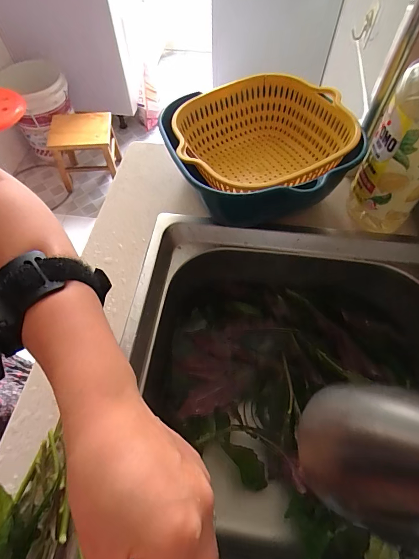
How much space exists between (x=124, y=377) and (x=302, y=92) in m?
0.51

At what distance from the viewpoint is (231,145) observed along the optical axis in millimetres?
552

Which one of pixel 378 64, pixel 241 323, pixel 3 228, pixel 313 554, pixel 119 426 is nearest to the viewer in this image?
pixel 119 426

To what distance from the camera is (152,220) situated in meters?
0.48

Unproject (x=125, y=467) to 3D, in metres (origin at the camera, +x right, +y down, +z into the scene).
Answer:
(-0.042, 0.094, 0.161)

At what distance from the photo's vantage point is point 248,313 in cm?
52.4

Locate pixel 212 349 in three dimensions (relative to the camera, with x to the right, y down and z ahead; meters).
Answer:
(0.005, 0.103, 0.476)

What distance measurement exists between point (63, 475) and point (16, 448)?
0.06m

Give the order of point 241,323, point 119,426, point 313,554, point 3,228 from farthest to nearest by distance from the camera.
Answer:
point 241,323 > point 313,554 > point 3,228 > point 119,426

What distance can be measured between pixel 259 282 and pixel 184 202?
0.18 meters

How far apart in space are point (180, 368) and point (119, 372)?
27.4 centimetres

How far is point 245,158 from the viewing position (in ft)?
1.77

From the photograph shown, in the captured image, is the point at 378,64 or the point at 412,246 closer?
the point at 412,246

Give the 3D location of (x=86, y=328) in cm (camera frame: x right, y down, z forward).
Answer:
(-7.7, 3.1, 20.3)

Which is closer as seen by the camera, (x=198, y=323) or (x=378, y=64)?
(x=198, y=323)

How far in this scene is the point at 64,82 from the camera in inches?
59.85

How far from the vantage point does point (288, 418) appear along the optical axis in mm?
429

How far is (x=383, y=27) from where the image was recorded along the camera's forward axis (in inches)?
20.37

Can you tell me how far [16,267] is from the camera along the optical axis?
20.9 cm

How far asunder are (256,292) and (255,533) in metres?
0.33

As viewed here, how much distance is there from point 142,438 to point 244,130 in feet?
1.71

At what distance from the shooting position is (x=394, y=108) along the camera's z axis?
14.19 inches

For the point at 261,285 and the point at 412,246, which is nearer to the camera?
the point at 412,246
